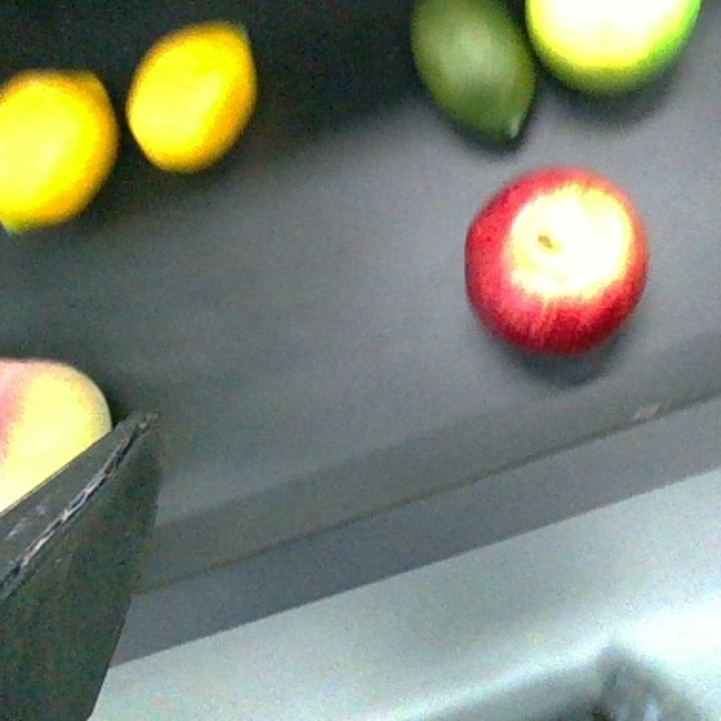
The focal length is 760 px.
[request] Put a dot at the midpoint of the glossy red apple and the lemon: is the lemon to the dot's right or left?
[reply] Left.
[request] Compared with the lemon, does the glossy red apple have more room between it and the photo's top edge?
[reply] Yes.
[request] As a shutter curtain closes across the frame starting from the right, which is hidden last, the glossy red apple or the lemon?
[reply] The lemon.
[request] If pixels are streamed from the bottom row upward, does the glossy red apple arrive before the lemon?
[reply] Yes.
